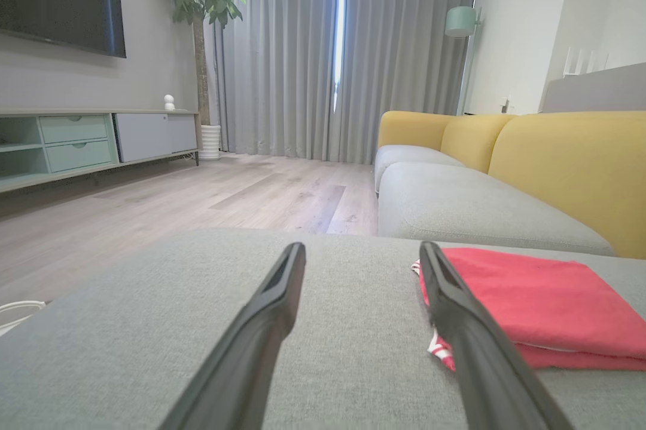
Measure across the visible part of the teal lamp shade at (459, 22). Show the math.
True size ≈ 28.9 cm
Endpoints: (446, 22), (476, 22)
Size in pixels = 476 - 446 = 30 px
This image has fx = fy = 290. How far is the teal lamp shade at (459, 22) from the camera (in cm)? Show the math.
Distance from the camera = focal length · true size / size in pixels = 290 · 28.9 / 30 = 279.4 cm
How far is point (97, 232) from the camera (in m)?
1.283
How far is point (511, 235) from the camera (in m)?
0.693
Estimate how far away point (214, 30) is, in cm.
335.7
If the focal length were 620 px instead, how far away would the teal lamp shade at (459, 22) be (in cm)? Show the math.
Distance from the camera = focal length · true size / size in pixels = 620 · 28.9 / 30 = 597.3 cm
